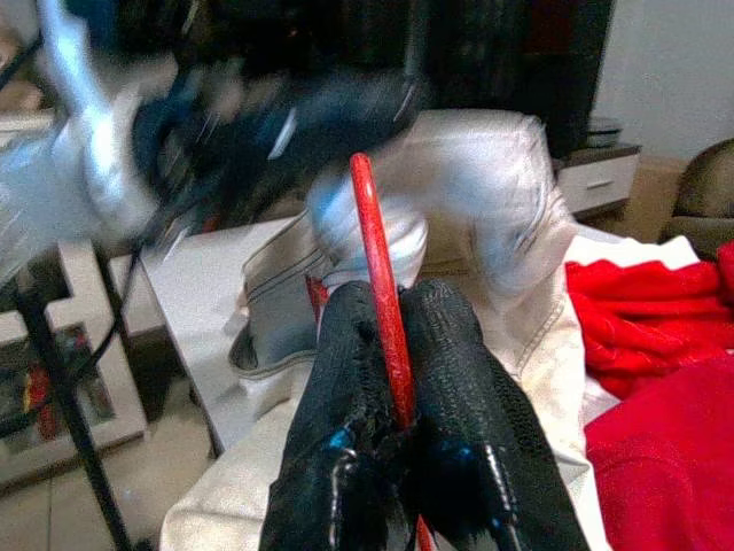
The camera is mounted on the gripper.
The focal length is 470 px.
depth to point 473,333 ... 7.2 cm.
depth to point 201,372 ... 39.4 cm.
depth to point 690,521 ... 21.9 cm.
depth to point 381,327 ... 6.8 cm.
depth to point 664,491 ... 22.4 cm.
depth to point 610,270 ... 52.0 cm.
